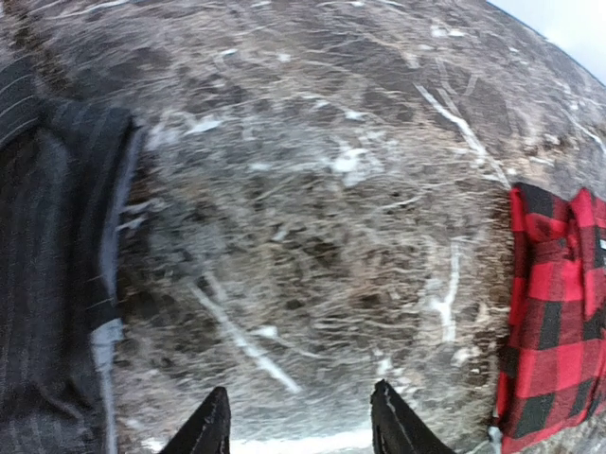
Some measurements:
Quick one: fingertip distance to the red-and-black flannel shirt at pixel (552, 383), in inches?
9.0 inches
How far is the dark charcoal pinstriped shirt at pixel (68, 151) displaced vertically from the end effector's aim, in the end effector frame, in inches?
up by 2.8 inches
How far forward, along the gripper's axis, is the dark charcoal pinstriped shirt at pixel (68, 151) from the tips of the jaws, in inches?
2.2 inches
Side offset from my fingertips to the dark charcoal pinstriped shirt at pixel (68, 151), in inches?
left by 4.0 inches
